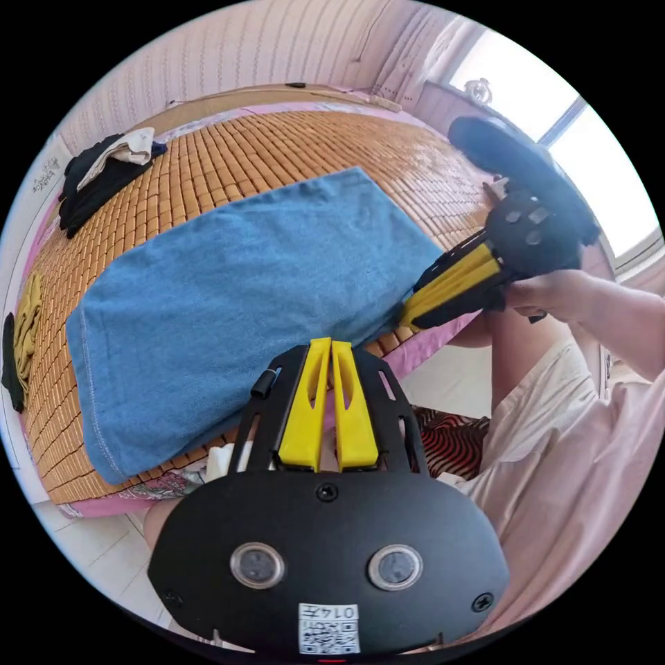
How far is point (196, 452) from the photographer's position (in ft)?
0.502

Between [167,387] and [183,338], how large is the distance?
0.055 meters

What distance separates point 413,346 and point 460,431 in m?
0.214

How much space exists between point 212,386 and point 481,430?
40.2 cm

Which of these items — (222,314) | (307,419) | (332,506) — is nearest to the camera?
(332,506)

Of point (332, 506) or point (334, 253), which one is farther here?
point (334, 253)

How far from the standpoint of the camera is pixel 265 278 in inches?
8.11

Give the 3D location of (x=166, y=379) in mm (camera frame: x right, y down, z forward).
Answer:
(-175, 42, 154)

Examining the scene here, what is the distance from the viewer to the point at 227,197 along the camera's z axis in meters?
0.241

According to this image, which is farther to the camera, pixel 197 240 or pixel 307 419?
pixel 197 240

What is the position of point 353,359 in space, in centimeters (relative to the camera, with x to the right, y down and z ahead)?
(1.0, 1.1, 10.5)

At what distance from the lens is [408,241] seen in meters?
0.273

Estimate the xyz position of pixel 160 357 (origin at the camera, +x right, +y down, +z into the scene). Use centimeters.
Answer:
(-18.8, 2.0, 15.8)

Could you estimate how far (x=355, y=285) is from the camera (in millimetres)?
229

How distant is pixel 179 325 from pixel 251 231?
14.7cm

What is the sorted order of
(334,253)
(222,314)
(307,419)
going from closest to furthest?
1. (307,419)
2. (222,314)
3. (334,253)

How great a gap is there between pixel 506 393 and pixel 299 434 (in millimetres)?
372

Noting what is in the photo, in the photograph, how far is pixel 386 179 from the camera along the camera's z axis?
327mm

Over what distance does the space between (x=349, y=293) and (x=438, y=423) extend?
0.348 metres

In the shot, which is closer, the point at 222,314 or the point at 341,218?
the point at 222,314

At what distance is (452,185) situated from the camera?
0.403 meters

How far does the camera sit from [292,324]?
201mm

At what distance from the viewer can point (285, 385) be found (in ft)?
0.282
